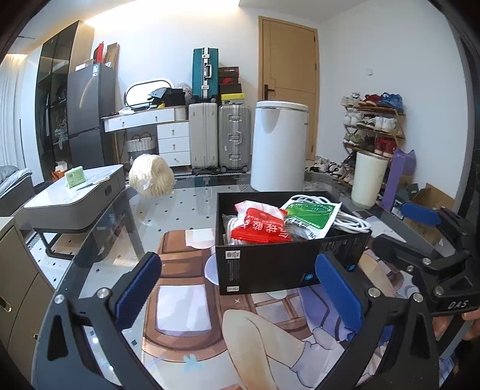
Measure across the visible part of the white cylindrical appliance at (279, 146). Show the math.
Real span ≈ 13.2 cm
Endpoints: (252, 145), (307, 148)
Span in the image = sqrt((307 - 252)^2 + (148 - 145)^2) = 55 px
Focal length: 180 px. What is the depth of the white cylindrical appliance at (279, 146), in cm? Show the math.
Depth = focal length * real span / span in the image = 180 * 13.2 / 55 = 43.2 cm
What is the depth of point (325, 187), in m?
0.516
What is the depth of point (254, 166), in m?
0.453
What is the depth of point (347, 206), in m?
0.395
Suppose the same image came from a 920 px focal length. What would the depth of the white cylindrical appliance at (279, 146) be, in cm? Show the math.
Depth = focal length * real span / span in the image = 920 * 13.2 / 55 = 220.8 cm
